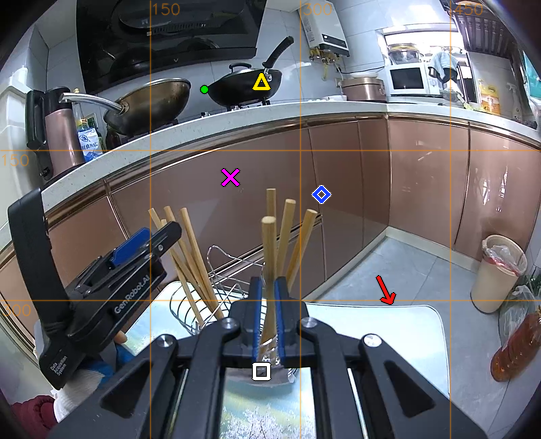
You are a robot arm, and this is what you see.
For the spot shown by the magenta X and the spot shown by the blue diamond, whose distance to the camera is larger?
spot shown by the blue diamond
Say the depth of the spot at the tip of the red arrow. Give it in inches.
30.0
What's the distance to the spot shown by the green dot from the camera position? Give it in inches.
32.6
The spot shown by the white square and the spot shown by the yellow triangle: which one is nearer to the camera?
spot shown by the white square
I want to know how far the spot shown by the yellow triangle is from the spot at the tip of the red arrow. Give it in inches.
40.6
